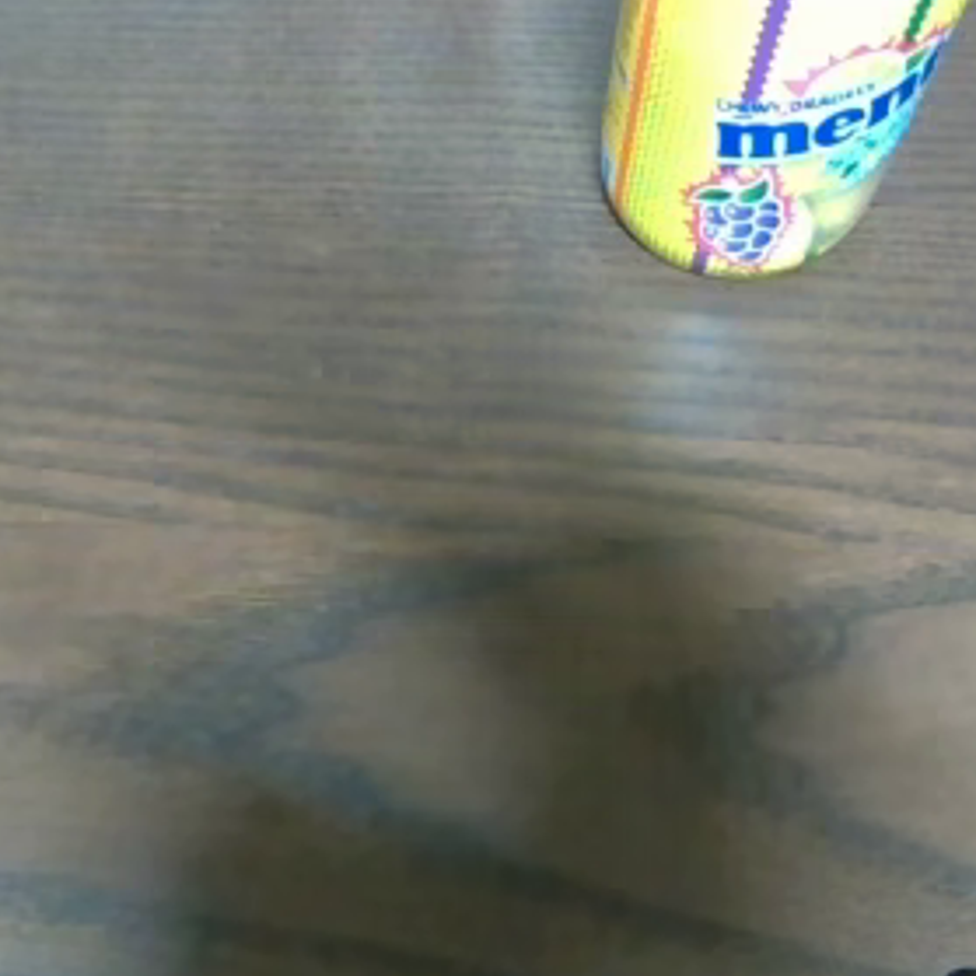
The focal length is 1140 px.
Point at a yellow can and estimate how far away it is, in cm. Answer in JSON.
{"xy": [771, 82], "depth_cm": 18.6}
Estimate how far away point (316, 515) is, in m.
0.220
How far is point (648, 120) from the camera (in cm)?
20.9
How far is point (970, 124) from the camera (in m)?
0.244
